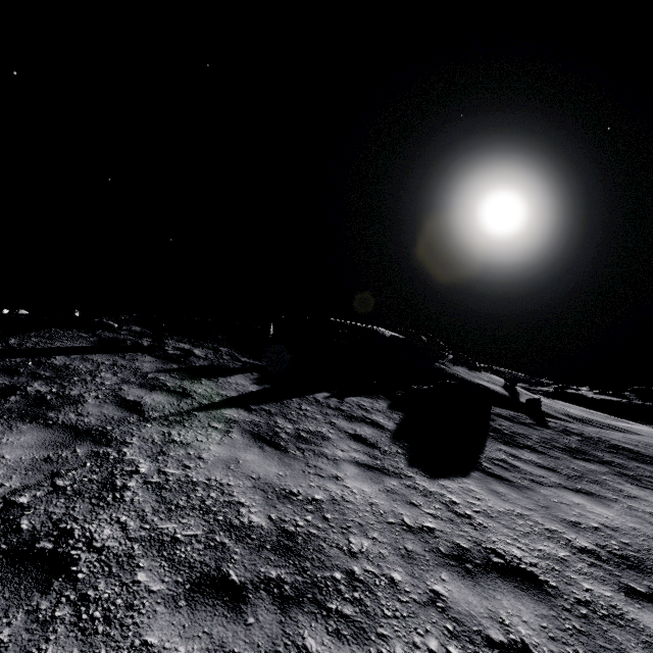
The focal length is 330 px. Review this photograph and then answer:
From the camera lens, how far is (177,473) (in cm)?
385

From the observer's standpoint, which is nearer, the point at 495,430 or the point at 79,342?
the point at 79,342

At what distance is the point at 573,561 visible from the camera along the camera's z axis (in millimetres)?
3656

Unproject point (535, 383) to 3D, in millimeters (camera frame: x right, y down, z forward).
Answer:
(22487, 6103, 35188)

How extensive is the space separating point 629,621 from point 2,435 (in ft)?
22.2

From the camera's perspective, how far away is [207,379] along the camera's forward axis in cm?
770

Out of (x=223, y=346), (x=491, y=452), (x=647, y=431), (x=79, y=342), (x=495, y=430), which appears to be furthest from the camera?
(x=647, y=431)

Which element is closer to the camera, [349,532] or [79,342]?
[349,532]

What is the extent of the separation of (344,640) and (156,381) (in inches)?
235

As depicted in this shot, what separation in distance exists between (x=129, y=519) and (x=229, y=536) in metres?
0.92

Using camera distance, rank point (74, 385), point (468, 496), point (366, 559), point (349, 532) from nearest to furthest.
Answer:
point (366, 559), point (349, 532), point (468, 496), point (74, 385)

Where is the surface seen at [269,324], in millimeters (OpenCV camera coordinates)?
(-2253, -61, 12992)

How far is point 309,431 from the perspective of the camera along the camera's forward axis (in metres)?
6.17

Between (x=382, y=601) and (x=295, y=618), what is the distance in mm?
733

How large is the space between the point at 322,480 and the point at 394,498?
96 centimetres

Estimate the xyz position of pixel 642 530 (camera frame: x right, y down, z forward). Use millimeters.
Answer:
(4639, 2991, 4797)

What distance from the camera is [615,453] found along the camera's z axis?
9.27 m

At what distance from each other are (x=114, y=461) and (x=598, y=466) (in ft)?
32.9

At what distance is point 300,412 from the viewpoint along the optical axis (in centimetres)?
697

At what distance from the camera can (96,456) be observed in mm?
3902

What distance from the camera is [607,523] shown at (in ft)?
15.8

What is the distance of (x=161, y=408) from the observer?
5672 mm

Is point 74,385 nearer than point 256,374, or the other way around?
point 74,385
